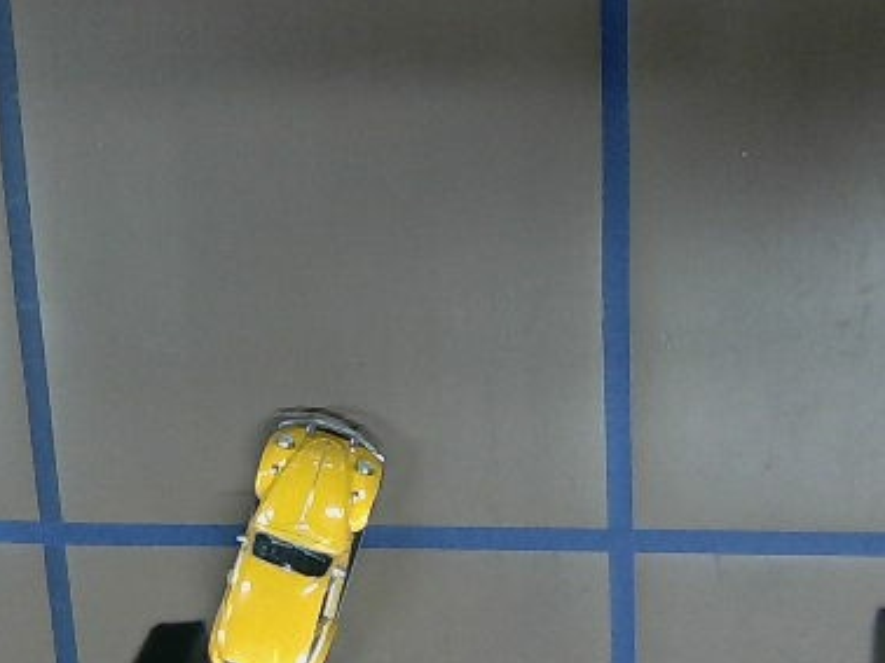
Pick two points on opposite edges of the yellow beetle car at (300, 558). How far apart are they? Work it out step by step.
Real size ≈ 4.4 cm
Edge pixels: (239, 541), (347, 572)
Apparent size = sqrt((347 - 239)^2 + (572 - 541)^2) = 112 px
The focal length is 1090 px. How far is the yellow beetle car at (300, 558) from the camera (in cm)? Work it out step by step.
Depth = focal length * real size / apparent size = 1090 * 4.4 / 112 = 42.8 cm
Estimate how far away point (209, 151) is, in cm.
42.6
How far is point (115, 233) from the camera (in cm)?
43.6
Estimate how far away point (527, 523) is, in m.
0.44
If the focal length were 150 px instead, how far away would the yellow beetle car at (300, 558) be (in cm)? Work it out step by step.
Depth = focal length * real size / apparent size = 150 * 4.4 / 112 = 5.9 cm
